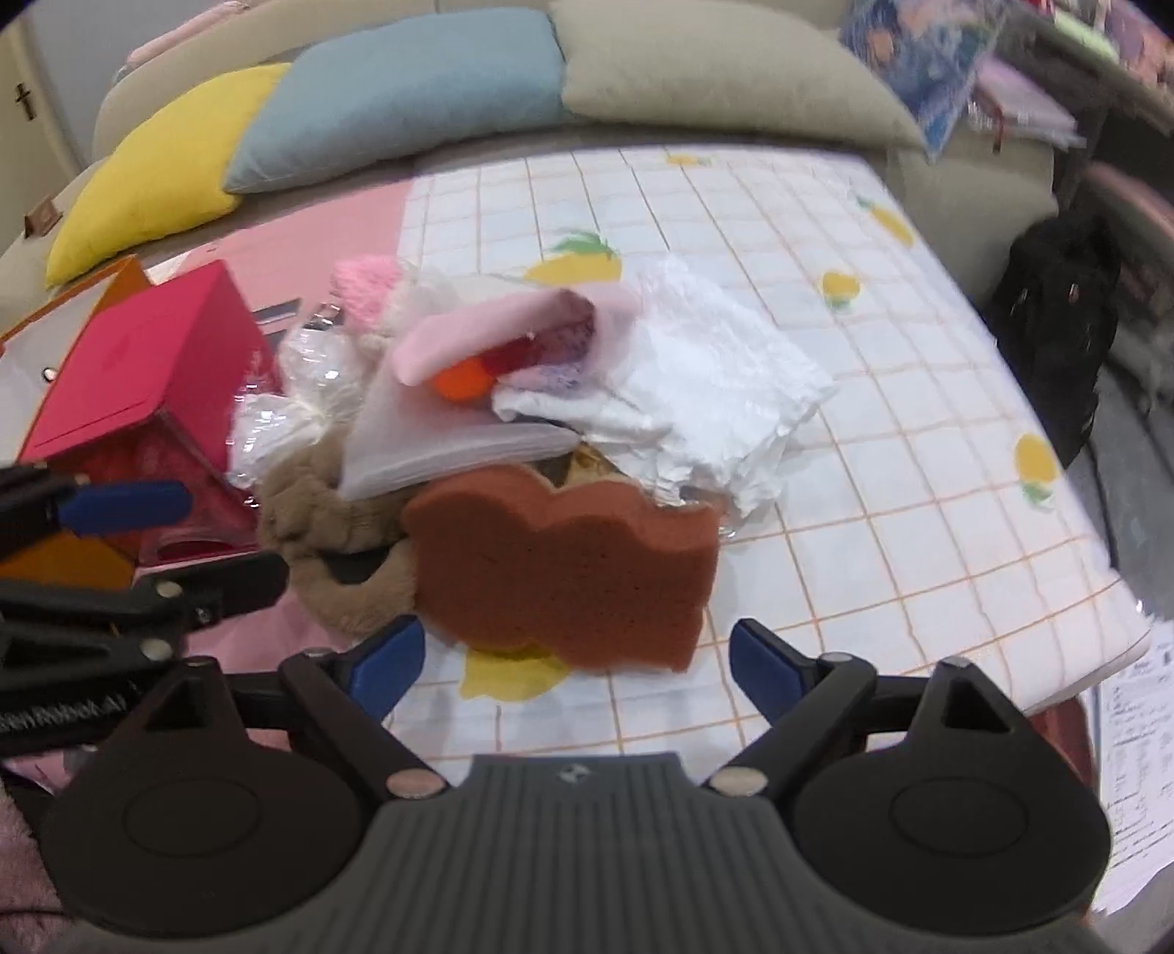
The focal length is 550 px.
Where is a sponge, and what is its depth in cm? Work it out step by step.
Location: (593, 574)
Edges: (415, 550), (711, 587)
Span in the image = sqrt((711 - 415)**2 + (587 - 550)**2) = 298 px
Real span ~ 11.2 cm
Distance = focal length * real span / span in the image = 550 * 11.2 / 298 = 20.7 cm
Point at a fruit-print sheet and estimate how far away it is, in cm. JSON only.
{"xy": [927, 528], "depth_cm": 25.4}
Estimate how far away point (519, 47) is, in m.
0.499
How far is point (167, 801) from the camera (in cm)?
4.2
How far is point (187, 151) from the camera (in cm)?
46.8
